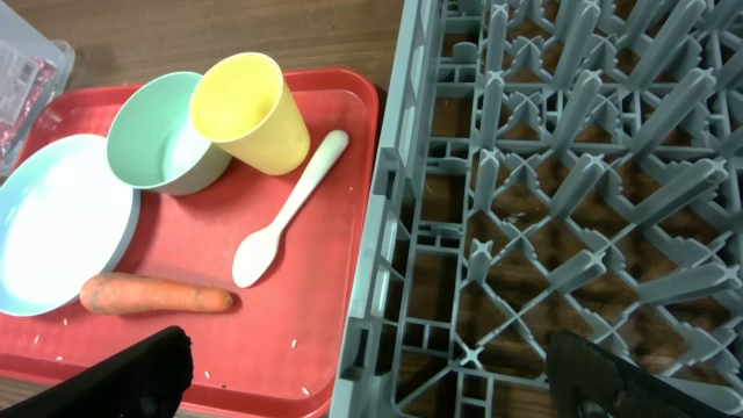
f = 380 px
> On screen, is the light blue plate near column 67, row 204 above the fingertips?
Yes
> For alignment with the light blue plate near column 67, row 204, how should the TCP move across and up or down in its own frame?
Left 31.5 cm, down 8.7 cm
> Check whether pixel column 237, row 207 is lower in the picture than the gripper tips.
No
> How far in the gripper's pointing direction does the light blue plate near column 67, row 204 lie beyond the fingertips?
28.1 cm
